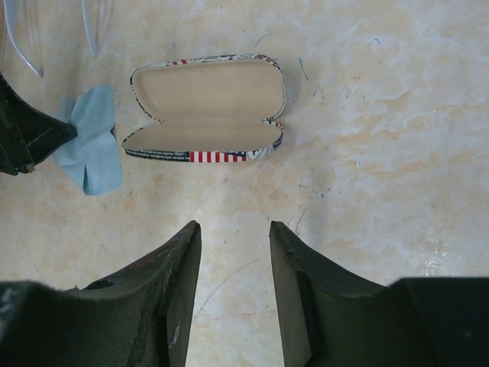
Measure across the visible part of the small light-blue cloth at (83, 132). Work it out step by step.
Actual size: about 13.2 cm
Edge pixels: (79, 95), (91, 195)
Size in the image = sqrt((91 - 79)^2 + (195 - 95)^2) = 101 px
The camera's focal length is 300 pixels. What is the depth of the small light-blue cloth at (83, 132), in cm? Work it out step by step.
Depth = focal length * actual size / size in the image = 300 * 13.2 / 101 = 39.2 cm
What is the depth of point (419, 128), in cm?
24.1
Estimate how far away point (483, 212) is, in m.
0.22
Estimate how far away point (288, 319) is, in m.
0.10
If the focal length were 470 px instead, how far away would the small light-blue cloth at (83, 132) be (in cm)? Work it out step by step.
Depth = focal length * actual size / size in the image = 470 * 13.2 / 101 = 61.4 cm
